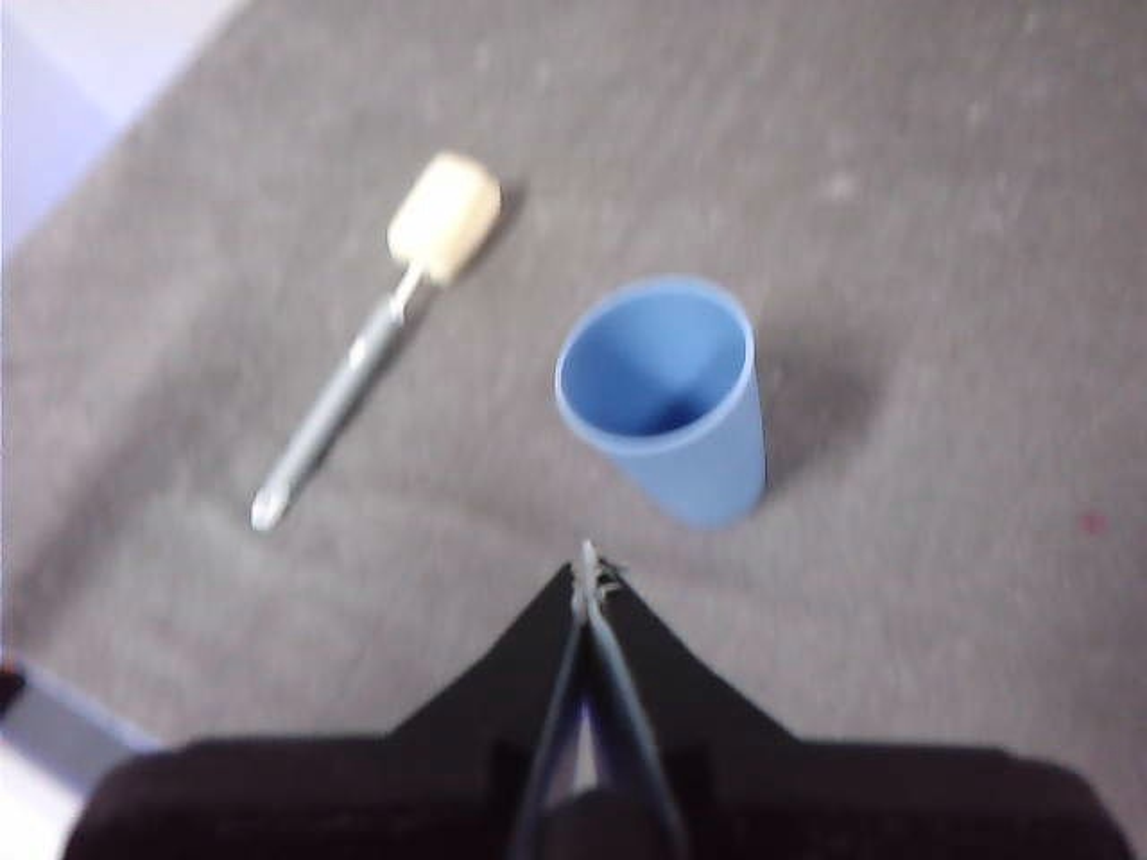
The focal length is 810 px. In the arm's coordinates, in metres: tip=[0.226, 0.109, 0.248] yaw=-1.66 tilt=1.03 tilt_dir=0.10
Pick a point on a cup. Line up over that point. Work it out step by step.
Cup: pixel (667, 400)
Spot straight below the gripper: (763, 840)
Gap right in the picture ≈ -0.017 m
Gap up in the picture ≈ 0.182 m
Picture right, in the arm's axes = (cos(yaw), sin(yaw)) = (cos(-1.66), sin(-1.66)) = (-0.089, -0.996)
Picture up, in the arm's axes = (-sin(yaw), cos(yaw)) = (0.996, -0.089)
Move = gap right × picture right + gap up × picture up = -0.017 × (-0.089, -0.996) + 0.182 × (0.996, -0.089) = (0.183, 0.001) m
Target = tip + move = (0.226, 0.109) + (0.183, 0.001) = (0.409, 0.110) m
Length of the move = √(0.183² + 0.001²) = 0.183 m
Lined up already (within 0.02 m)? 0.183 ≥ 0.02, so no
